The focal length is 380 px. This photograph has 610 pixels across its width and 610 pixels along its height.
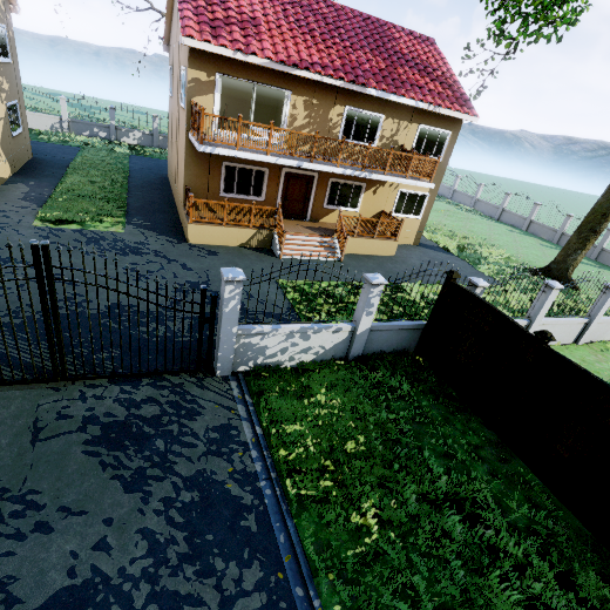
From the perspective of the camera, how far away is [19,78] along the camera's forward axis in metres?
19.9

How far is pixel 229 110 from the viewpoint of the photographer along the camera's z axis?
2087 centimetres

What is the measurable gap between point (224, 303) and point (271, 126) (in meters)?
8.26

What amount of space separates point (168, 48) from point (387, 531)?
25443 millimetres

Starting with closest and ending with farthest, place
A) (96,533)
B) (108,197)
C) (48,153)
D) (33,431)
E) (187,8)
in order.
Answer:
(96,533), (33,431), (187,8), (108,197), (48,153)

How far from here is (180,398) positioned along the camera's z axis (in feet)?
25.0

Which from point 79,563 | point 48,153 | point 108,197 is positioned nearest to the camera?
point 79,563

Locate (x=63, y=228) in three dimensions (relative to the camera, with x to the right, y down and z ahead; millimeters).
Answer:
(-8828, -2773, 14021)

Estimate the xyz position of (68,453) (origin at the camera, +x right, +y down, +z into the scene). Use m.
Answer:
(-3.86, 2.44, 6.05)

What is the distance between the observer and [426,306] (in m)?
13.9

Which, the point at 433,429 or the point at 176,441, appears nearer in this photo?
the point at 176,441

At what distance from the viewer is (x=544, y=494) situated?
6861 millimetres

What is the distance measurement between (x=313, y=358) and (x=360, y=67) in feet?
44.7

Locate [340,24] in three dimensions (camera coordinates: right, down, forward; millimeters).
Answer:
(1640, -12683, 17708)

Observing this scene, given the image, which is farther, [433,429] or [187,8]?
[187,8]

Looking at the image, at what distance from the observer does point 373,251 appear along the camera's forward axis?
60.7ft

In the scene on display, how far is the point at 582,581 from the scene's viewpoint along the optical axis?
5.68 meters

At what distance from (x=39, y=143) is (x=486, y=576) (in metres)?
31.3

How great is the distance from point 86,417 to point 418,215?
1874 cm

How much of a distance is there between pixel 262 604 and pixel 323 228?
1534cm

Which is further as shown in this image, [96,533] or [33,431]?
[33,431]

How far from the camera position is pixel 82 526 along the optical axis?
512 cm

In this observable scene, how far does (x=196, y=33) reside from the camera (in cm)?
1341
